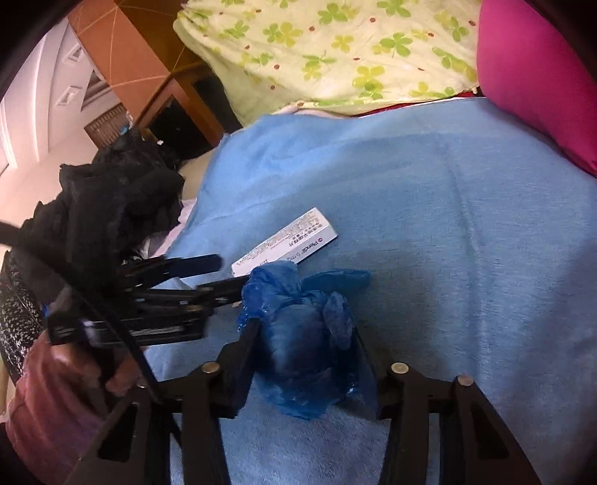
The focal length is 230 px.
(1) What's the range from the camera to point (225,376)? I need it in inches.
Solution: 3.0 inches
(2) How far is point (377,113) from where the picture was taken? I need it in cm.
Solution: 39.7 centimetres
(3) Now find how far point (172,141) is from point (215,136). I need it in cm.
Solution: 25.7 centimetres
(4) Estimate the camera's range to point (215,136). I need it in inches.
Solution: 29.1 inches
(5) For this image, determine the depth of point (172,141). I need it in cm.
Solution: 79.4 centimetres
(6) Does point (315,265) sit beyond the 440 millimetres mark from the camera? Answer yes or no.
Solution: no
